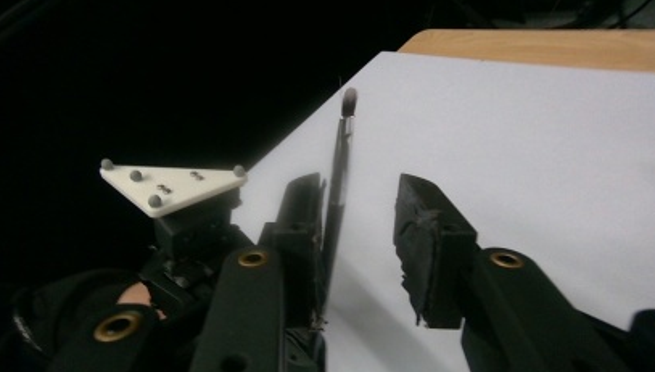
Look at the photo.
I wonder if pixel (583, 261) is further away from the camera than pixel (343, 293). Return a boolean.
false
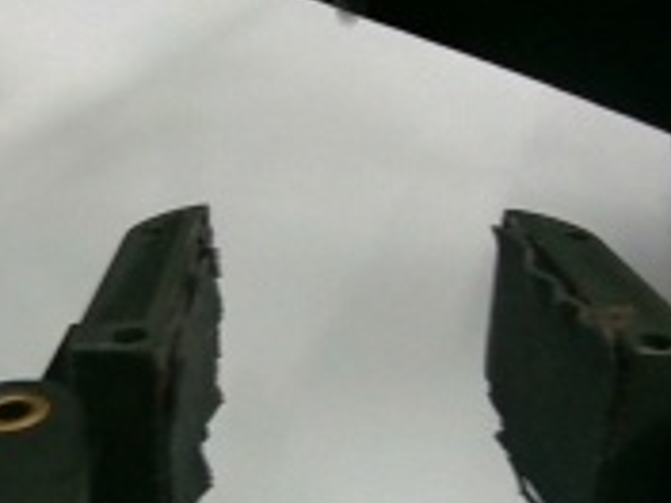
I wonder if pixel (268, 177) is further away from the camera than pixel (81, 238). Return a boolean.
true
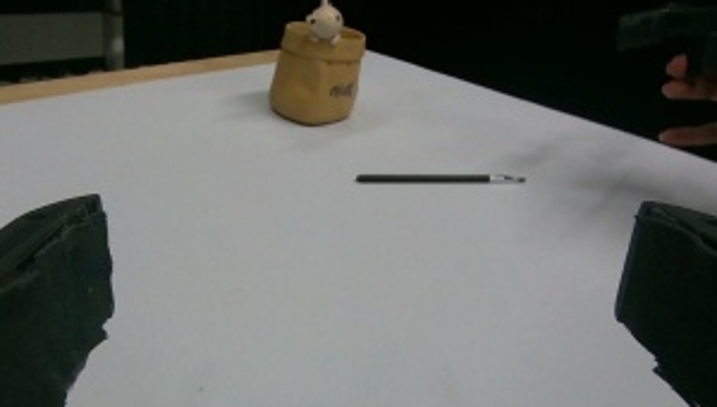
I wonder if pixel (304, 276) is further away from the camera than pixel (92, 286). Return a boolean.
true
